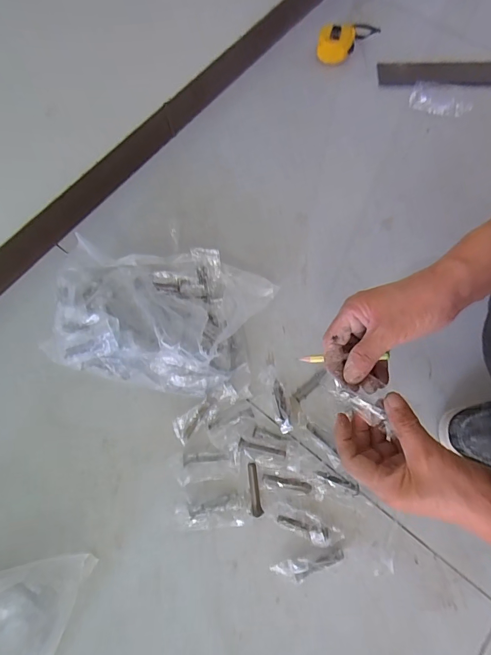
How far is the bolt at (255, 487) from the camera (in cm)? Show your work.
Opposite edges: (249, 462), (258, 518)
True span: about 6.8 cm
Apparent span = sqrt((258 - 249)^2 + (518 - 462)^2) = 57 px
Focal length: about 380 px
Distance from the camera = focal length * true span / apparent span = 380 * 6.8 / 57 = 45.3 cm
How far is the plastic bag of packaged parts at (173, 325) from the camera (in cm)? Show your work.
Opposite edges: (67, 259), (263, 308)
True span: about 27.2 cm
Apparent span = sqrt((263 - 67)^2 + (308 - 259)^2) = 202 px
Distance from the camera = focal length * true span / apparent span = 380 * 27.2 / 202 = 51.2 cm
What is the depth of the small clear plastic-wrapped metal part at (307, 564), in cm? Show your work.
Opposite edges: (273, 571), (343, 551)
True span: about 8.4 cm
Apparent span = sqrt((343 - 273)^2 + (571 - 551)^2) = 73 px
Distance from the camera = focal length * true span / apparent span = 380 * 8.4 / 73 = 43.7 cm
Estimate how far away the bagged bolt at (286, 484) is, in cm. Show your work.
Opposite edges: (261, 479), (312, 487)
True span: about 6.3 cm
Apparent span = sqrt((312 - 261)^2 + (487 - 479)^2) = 52 px
Distance from the camera = focal length * true span / apparent span = 380 * 6.3 / 52 = 46.0 cm
